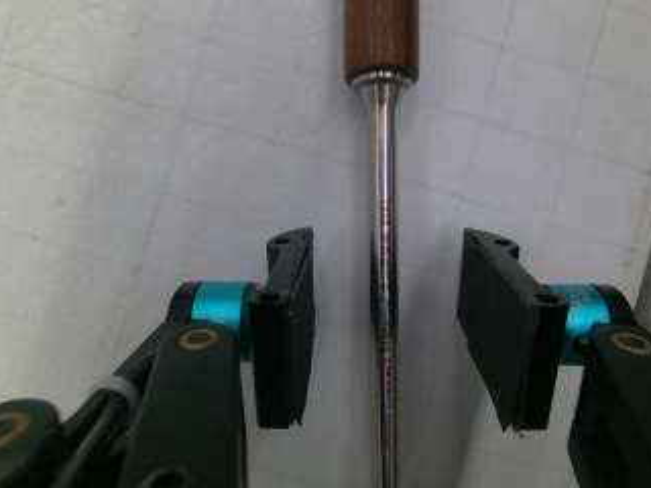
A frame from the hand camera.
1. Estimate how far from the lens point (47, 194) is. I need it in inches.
4.4in
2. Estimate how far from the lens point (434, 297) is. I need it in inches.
4.4in
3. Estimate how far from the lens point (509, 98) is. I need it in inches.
4.4in
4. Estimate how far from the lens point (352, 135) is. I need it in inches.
4.4in
